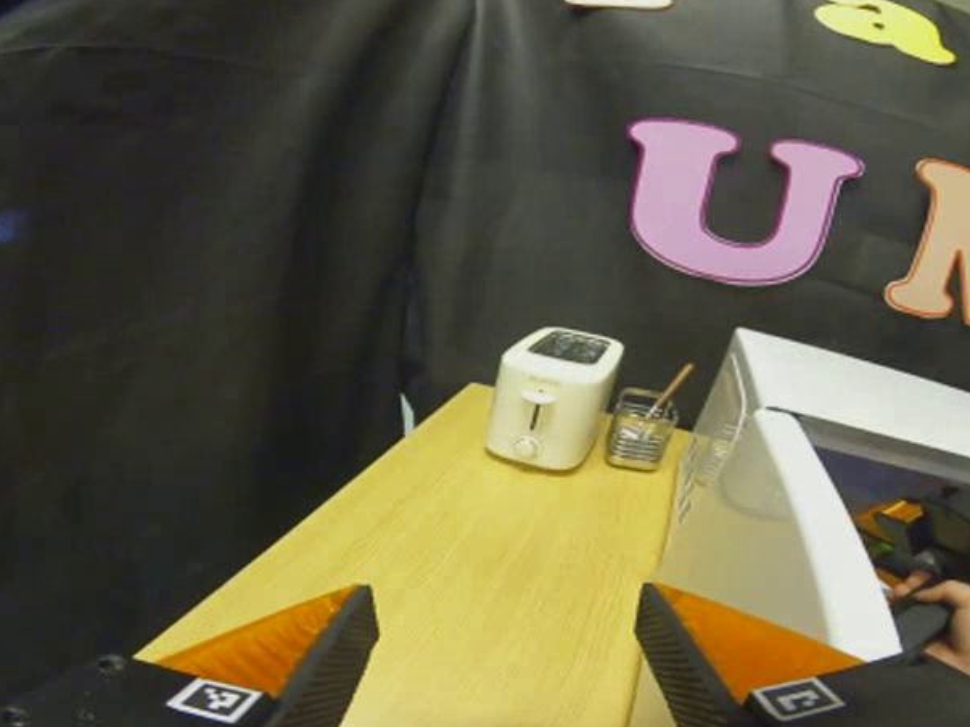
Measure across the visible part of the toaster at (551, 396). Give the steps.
True size ~ 12.6 cm
Opposite edges: (496, 380), (603, 412)
Size in pixels = sqrt((603 - 496)**2 + (412 - 380)**2) = 112 px
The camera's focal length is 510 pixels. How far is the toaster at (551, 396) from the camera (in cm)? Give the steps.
Depth = focal length * true size / size in pixels = 510 * 12.6 / 112 = 57.4 cm
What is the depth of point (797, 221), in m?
0.56
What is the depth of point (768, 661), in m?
0.09
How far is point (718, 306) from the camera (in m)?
0.67
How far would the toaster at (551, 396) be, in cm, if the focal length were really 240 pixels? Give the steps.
Depth = focal length * true size / size in pixels = 240 * 12.6 / 112 = 27.0 cm
